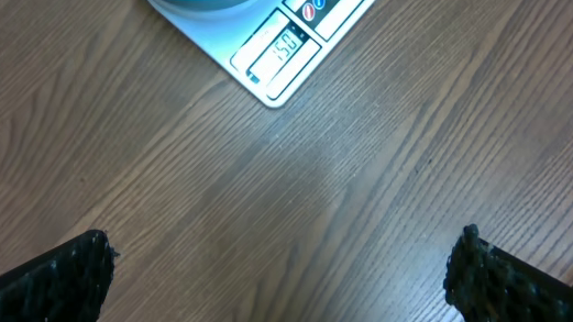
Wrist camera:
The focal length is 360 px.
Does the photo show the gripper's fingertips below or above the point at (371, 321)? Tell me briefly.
The gripper's fingertips appear above the point at (371, 321) in the photo.
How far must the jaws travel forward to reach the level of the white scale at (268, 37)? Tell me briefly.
Approx. 25.4 centimeters.
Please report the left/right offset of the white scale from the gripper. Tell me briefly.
Around 1.6 centimeters left.
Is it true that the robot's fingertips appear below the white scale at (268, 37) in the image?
Yes.
